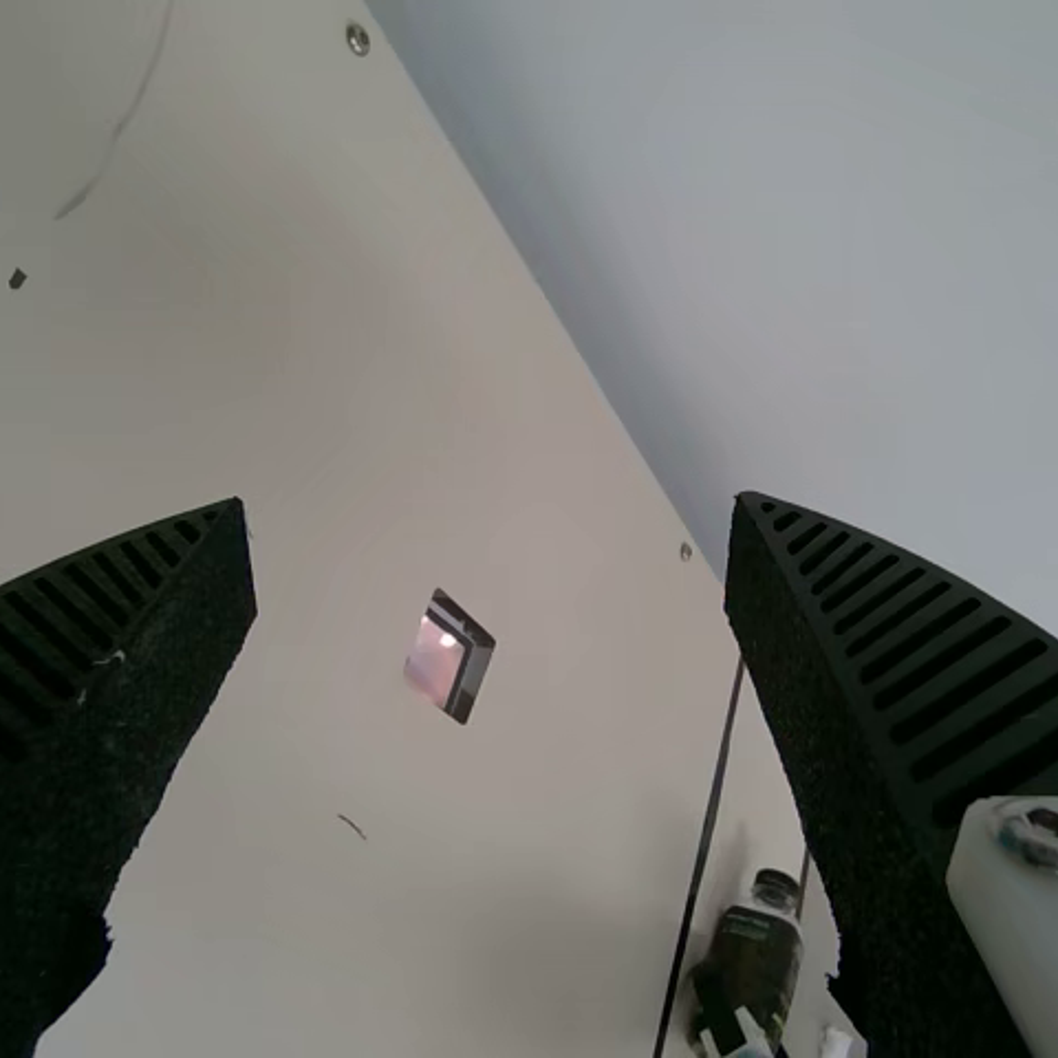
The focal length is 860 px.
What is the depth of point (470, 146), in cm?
49.7
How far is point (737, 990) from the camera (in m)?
0.63
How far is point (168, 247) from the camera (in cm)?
32.0
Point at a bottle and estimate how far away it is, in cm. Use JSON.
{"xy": [754, 951], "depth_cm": 64.6}
